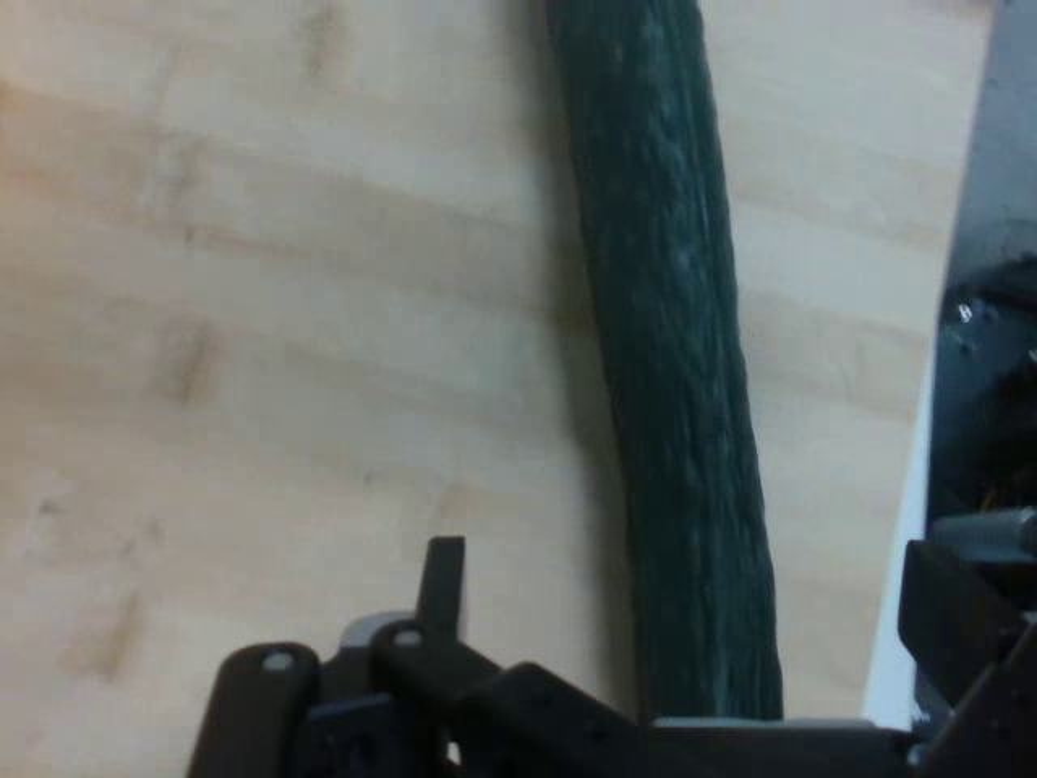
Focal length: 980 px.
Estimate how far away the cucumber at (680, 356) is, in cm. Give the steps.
True size ≈ 3.4 cm
Edge pixels: (605, 367), (738, 349)
Size in the image = √((738 − 605)² + (367 − 349)²) = 134 px
Distance from the camera = focal length × true size / size in the image = 980 × 3.4 / 134 = 24.9 cm
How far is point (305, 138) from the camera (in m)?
0.276
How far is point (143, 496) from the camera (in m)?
0.262
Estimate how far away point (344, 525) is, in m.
0.264
